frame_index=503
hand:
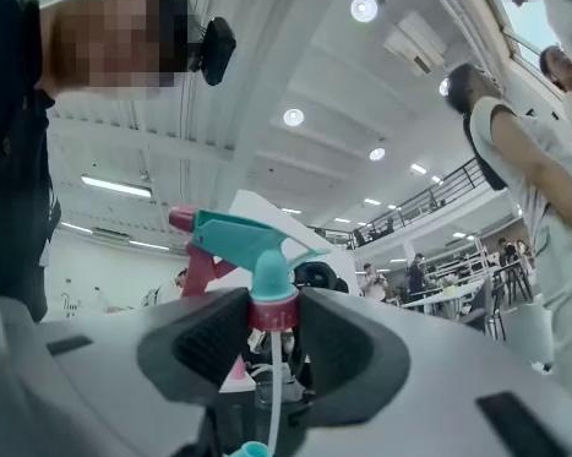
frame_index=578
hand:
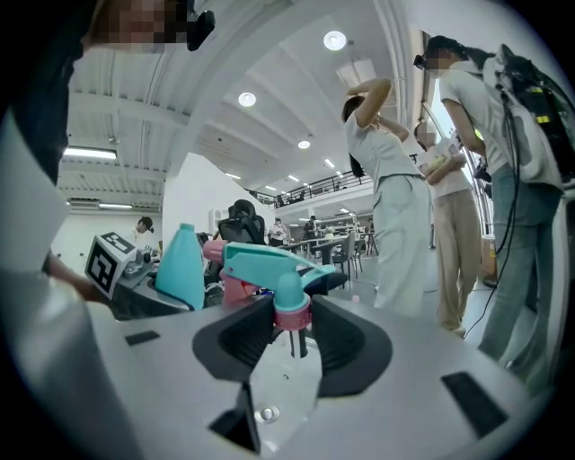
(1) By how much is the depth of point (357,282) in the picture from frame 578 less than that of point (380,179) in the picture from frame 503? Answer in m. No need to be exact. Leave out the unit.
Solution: 4.6
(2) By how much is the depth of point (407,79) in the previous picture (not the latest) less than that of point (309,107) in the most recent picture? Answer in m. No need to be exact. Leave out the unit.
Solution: 0.6
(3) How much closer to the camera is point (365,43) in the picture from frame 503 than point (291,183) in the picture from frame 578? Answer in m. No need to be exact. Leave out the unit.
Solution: 5.1
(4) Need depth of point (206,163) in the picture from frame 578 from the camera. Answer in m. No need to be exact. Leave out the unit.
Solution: 3.5
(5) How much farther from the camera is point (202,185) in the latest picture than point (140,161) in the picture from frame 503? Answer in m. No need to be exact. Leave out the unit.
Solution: 1.2
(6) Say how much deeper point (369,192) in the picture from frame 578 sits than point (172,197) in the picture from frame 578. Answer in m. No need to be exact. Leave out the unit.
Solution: 2.8
